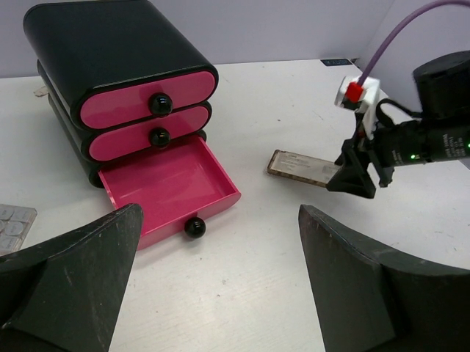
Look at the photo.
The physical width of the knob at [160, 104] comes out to 2.9 centimetres.
